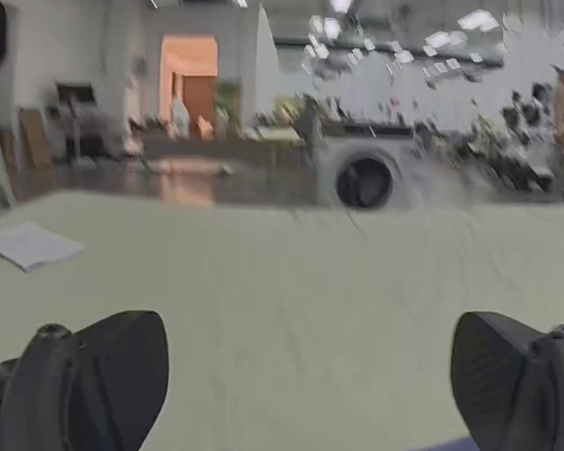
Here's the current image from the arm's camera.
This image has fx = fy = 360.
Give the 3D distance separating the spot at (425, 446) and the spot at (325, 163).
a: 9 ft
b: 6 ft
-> b
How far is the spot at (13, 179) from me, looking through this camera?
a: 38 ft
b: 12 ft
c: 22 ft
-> b
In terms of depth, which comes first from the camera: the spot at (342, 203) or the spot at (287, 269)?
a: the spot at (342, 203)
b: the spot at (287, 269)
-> b
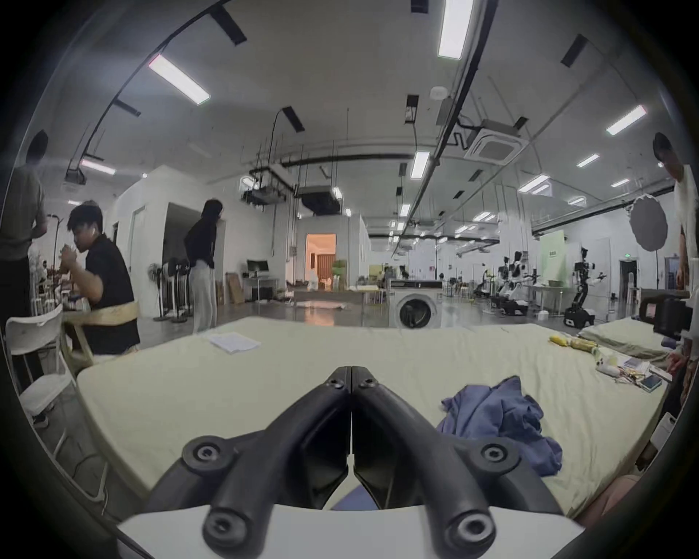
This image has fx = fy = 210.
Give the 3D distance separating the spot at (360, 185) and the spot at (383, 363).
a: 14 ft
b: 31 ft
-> b
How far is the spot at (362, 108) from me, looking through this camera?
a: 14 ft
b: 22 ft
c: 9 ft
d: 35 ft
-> a
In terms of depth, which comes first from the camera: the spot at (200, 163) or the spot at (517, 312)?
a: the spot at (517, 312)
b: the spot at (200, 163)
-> a
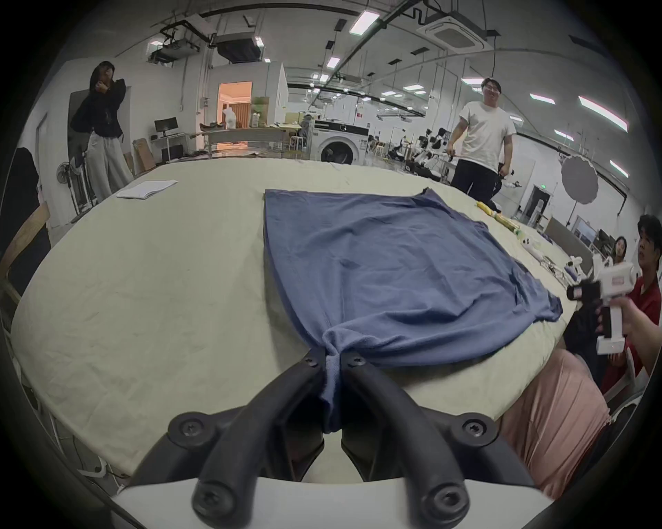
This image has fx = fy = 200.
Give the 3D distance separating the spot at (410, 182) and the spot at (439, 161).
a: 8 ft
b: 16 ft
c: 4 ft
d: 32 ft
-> b
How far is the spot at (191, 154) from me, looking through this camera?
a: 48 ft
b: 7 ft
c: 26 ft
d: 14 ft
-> d
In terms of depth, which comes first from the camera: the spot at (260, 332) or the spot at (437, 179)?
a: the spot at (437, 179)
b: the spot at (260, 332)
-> b
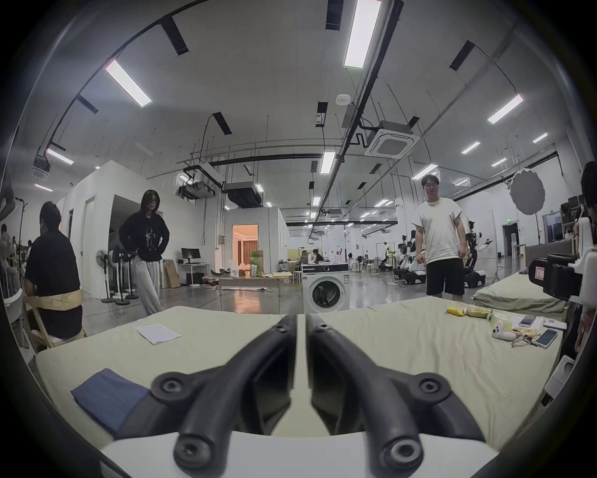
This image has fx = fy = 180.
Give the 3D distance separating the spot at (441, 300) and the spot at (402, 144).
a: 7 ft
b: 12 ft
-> b
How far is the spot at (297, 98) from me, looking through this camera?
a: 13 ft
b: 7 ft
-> a
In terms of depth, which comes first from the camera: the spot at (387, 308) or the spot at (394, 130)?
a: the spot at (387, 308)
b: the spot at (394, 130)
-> a
